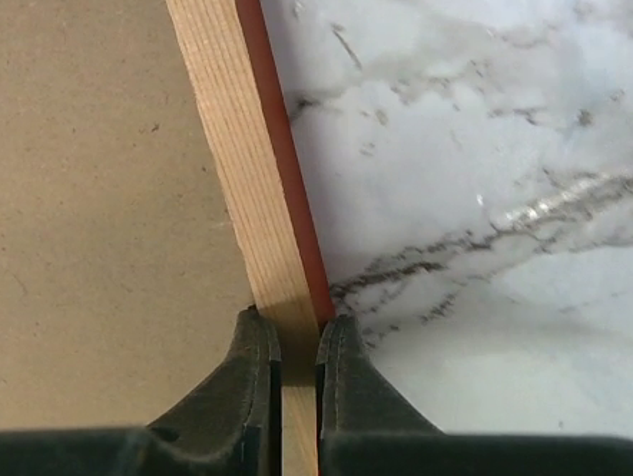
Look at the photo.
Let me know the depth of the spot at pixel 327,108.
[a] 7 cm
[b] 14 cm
[b]
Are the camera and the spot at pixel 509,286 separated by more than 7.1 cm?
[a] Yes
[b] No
[a]
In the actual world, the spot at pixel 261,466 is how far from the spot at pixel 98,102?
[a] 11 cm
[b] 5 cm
[a]
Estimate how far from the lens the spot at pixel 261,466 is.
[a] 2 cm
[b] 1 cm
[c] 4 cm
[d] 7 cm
[d]
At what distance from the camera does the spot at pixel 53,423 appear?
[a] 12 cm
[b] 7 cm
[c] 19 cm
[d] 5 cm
[c]
